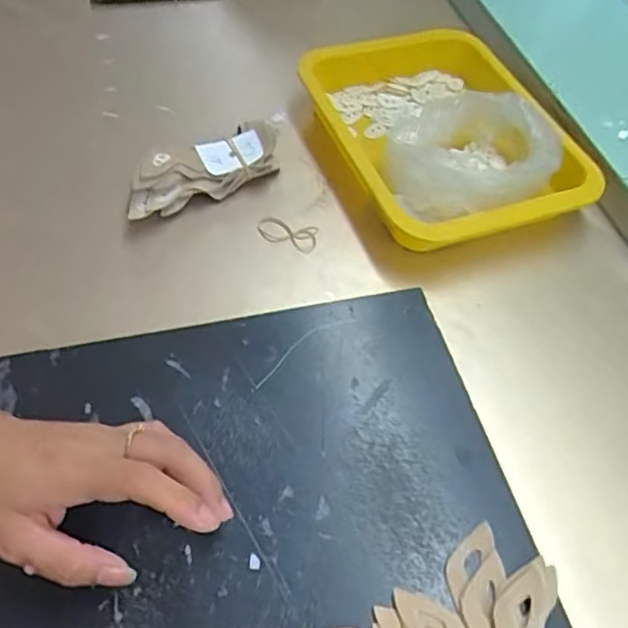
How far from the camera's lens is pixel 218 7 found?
2.267ft

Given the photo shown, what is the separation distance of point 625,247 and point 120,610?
465 millimetres

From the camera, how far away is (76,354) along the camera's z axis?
15.58 inches

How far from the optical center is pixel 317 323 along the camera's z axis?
1.385 feet

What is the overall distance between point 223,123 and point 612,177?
42.0 centimetres

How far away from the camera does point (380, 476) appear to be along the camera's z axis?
36.0 cm

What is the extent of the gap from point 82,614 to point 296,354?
19.2 centimetres

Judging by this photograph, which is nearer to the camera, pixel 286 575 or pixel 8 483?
pixel 8 483

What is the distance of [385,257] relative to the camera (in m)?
0.557

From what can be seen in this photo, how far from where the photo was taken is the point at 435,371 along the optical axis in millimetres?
405

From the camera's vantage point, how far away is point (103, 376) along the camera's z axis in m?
0.387

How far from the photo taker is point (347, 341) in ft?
1.353

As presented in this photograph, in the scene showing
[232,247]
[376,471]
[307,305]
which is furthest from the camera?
[232,247]

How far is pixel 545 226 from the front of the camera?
0.499 meters

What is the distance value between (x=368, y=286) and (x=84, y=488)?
0.823ft

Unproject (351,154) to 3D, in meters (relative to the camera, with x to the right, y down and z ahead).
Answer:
(0.030, -0.130, 0.490)

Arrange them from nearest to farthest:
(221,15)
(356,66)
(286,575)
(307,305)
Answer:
1. (286,575)
2. (307,305)
3. (356,66)
4. (221,15)

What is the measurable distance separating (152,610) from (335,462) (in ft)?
0.416

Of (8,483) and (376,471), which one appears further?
(376,471)

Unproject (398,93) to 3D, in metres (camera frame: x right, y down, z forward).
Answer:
(0.083, -0.217, 0.593)

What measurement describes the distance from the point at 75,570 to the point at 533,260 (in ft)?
1.291

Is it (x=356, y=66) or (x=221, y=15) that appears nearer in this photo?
(x=356, y=66)

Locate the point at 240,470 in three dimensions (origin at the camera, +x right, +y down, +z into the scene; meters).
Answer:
(-0.044, 0.093, 0.356)
